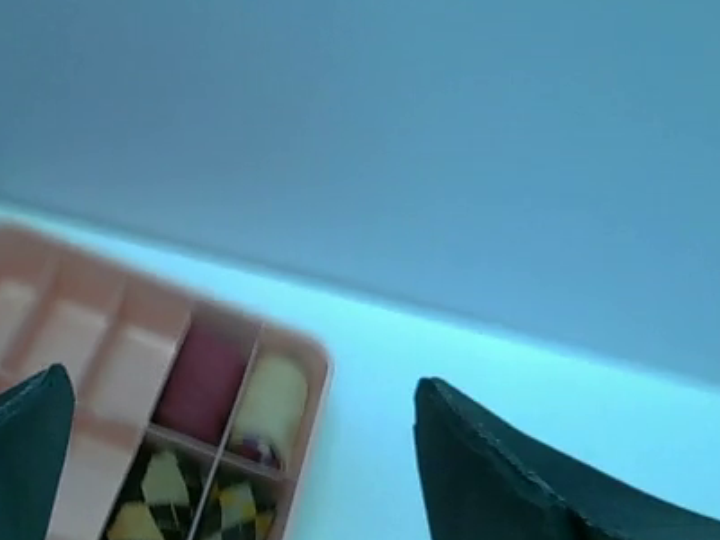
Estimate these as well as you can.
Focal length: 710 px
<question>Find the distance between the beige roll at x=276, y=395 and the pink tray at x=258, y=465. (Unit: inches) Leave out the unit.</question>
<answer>2.4</answer>
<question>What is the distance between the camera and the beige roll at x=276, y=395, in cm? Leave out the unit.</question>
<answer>57.4</answer>
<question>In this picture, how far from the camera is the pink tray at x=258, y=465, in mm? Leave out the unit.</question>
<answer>541</answer>
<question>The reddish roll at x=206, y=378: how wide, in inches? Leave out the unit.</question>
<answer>2.2</answer>
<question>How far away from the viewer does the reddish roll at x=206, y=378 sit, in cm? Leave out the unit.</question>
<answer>56.4</answer>
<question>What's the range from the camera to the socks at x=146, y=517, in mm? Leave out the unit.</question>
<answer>499</answer>
